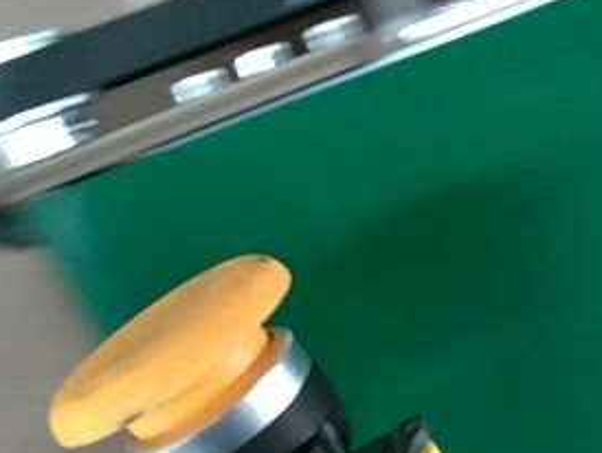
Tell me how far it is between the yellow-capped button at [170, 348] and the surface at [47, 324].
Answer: 15.7 cm
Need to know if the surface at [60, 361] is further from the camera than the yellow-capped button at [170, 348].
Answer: Yep
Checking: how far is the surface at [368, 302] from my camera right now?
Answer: 17.9 cm
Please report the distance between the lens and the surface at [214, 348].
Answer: 11.3 cm
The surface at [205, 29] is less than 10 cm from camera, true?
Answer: Nope
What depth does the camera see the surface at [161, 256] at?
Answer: 18.3 cm
